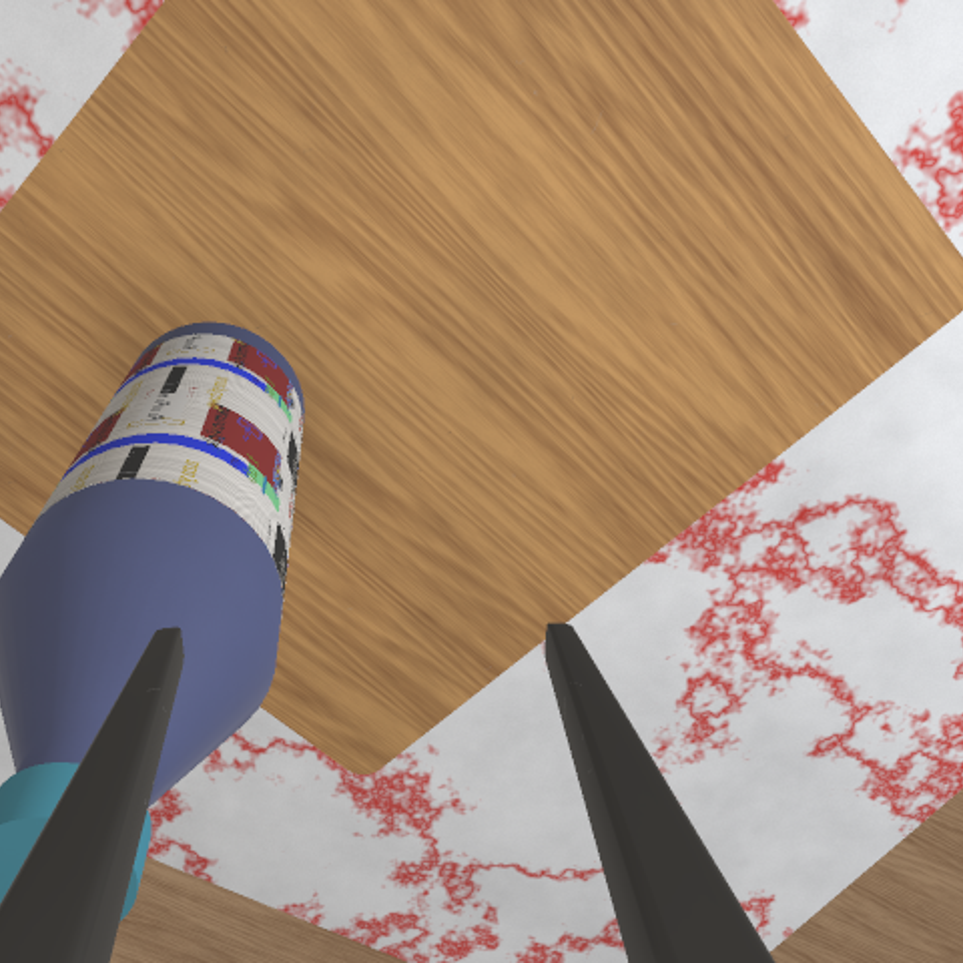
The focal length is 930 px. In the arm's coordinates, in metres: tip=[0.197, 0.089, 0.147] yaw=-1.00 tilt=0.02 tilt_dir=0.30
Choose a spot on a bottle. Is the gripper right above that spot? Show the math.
Bottle: at (139, 566)
Spot straight below the gripper: (354, 234)
Gap right in the picture ≈ -0.048 m
Gap up in the picture ≈ -0.037 m
Picture right, in the arm's axes = (cos(yaw), sin(yaw)) = (cos(-1.00), sin(-1.00)) = (0.540, -0.841)
Picture up, in the arm's axes = (-sin(yaw), cos(yaw)) = (0.841, 0.540)
Move = gap right × picture right + gap up × picture up = -0.048 × (0.540, -0.841) + (-0.037) × (0.841, 0.540) = (-0.057, 0.020) m
Goal = tip + move = (0.197, 0.089) + (-0.057, 0.020) = (0.140, 0.109) m
Distance to move = √((-0.057)² + 0.020²) = 0.060 m
Lined up (within 0.02 m)? 0.060 ≥ 0.02, so no
